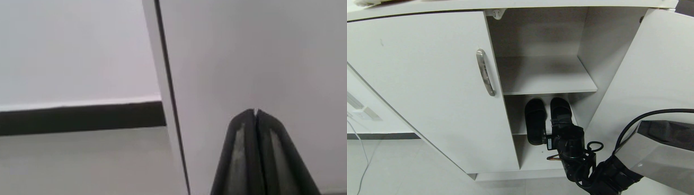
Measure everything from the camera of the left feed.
1. Need to know if the point at (24, 12) is further from the camera than the point at (104, 152). Return a boolean.
false
2. Can you tell if the point at (177, 30) is more than 38 cm away from the camera? Return a boolean.
false
3. Tell me the distance from the viewpoint to the point at (331, 56). I need it in cm. Roughly is fine.
27 cm
4. How far does the camera sit from the point at (247, 51)? I need it in cm. Roughly is fine.
26 cm
5. Distance, the point at (247, 51) to the point at (104, 152)? I need it in cm. Roughly is fine.
40 cm
